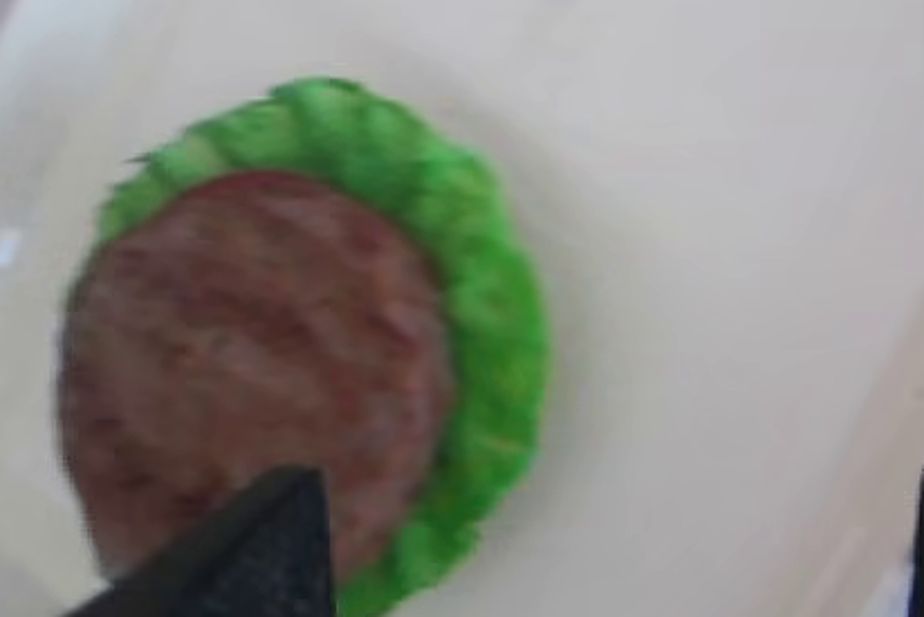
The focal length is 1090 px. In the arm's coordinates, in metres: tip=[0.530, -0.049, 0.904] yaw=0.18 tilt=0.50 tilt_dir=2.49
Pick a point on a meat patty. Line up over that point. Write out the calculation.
Meat patty: at (254, 330)
Going straight down, the gripper lands at: (801, 424)
Error right in the picture ≈ -0.112 m
Error up in the picture ≈ 0.019 m
Picture right, in the arm's axes = (cos(yaw), sin(yaw)) = (cos(0.18), sin(0.18)) = (0.984, 0.179)
Picture up, in the arm's axes = (-sin(yaw), cos(yaw)) = (-0.179, 0.984)
Move = error right × picture right + error up × picture up = -0.112 × (0.984, 0.179) + 0.019 × (-0.179, 0.984) = (-0.114, -0.001) m
Goal = tip + move = (0.530, -0.049) + (-0.114, -0.001) = (0.416, -0.050) m
Distance to move = √((-0.114)² + (-0.001)²) = 0.114 m
Lined up before moving (within 0.02 m)? 0.114 ≥ 0.02, so no
